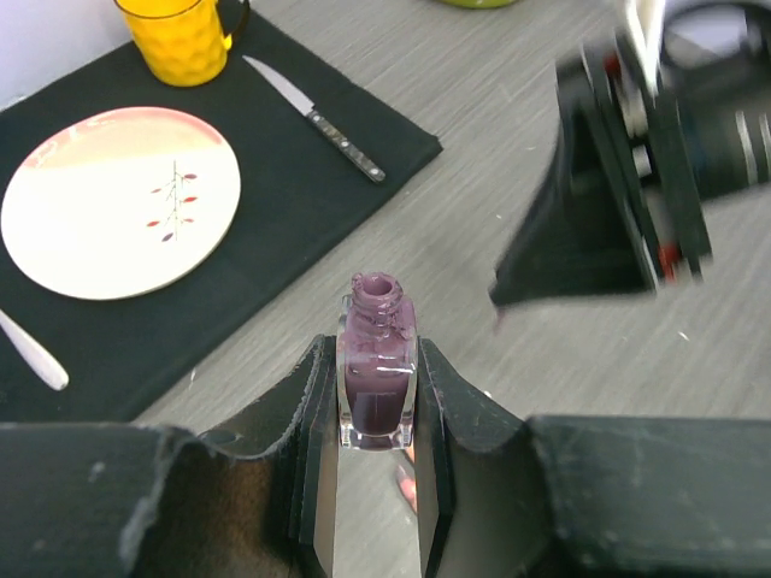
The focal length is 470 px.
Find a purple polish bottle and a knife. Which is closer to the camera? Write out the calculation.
Purple polish bottle: at (378, 328), depth ≈ 11.5 cm
Knife: at (295, 96), depth ≈ 49.7 cm
Compare the depths: 11.5 < 49.7
Closer: purple polish bottle
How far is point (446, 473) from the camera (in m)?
0.068
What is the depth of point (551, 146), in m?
0.493
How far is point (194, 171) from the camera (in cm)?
44.6
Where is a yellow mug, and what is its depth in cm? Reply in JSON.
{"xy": [181, 39], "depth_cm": 44.8}
